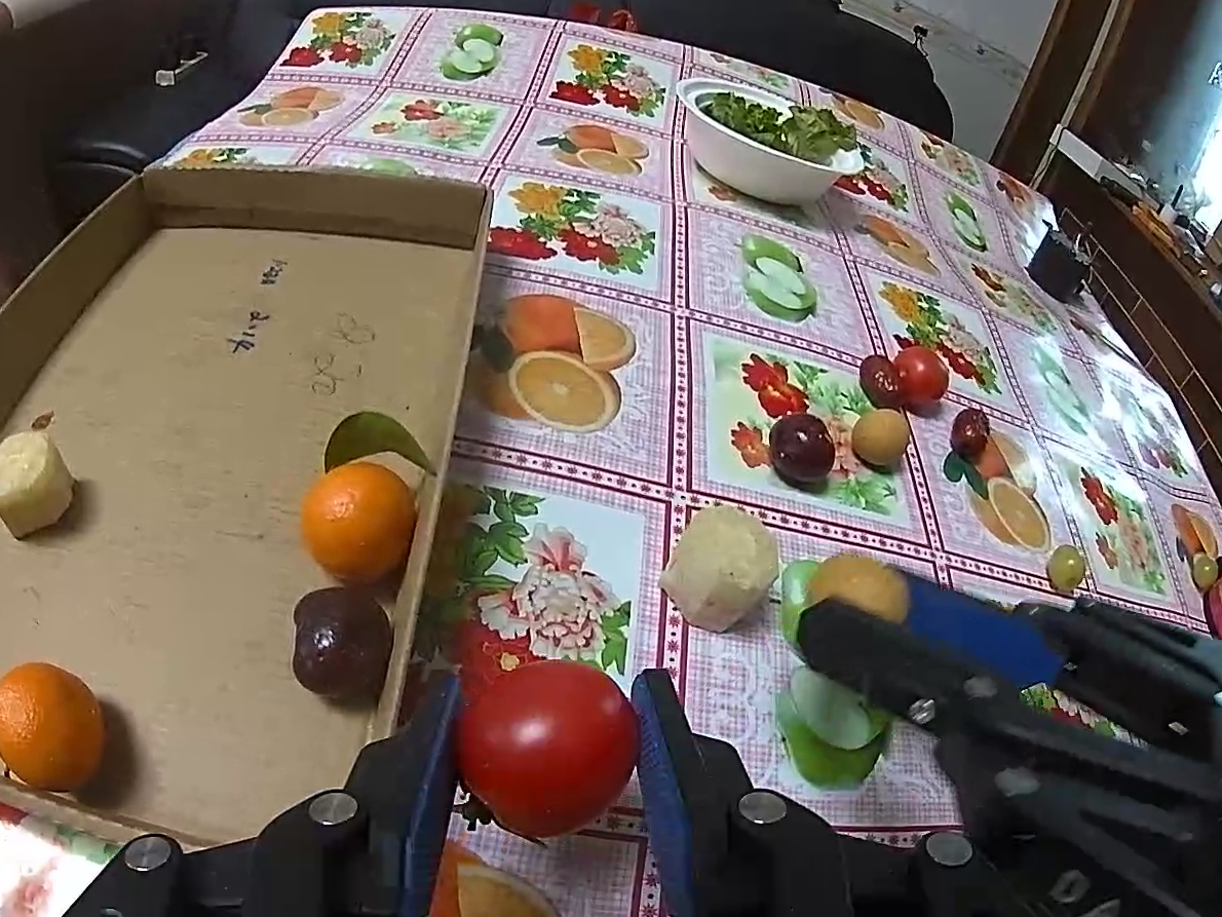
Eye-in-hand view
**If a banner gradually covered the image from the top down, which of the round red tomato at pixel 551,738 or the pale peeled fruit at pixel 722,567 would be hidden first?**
the pale peeled fruit

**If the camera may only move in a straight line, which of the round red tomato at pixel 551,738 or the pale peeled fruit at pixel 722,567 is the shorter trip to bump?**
the round red tomato

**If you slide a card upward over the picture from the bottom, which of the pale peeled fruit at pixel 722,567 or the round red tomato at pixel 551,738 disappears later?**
the pale peeled fruit

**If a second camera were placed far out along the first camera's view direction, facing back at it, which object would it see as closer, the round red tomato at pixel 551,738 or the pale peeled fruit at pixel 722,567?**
the pale peeled fruit

